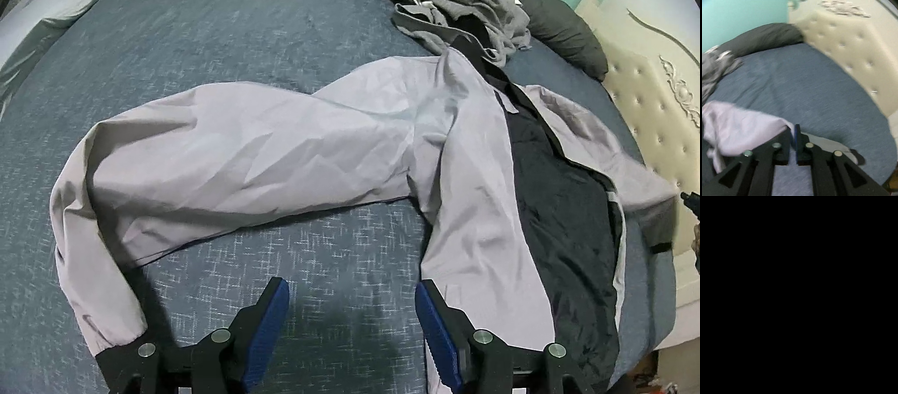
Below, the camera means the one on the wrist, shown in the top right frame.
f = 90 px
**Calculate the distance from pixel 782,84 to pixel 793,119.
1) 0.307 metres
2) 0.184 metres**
2

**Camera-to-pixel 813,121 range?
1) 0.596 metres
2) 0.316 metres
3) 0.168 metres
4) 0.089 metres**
2

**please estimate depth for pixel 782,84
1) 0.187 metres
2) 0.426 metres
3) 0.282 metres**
2

